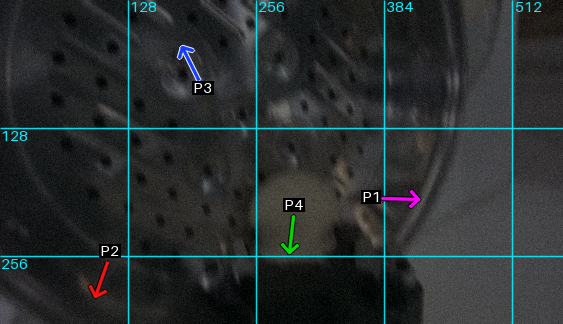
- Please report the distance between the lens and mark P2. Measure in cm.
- 18.0 cm
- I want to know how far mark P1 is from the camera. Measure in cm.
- 24.3 cm
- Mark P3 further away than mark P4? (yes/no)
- no
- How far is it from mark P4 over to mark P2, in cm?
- 13.5 cm
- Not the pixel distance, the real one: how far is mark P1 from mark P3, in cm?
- 21.7 cm
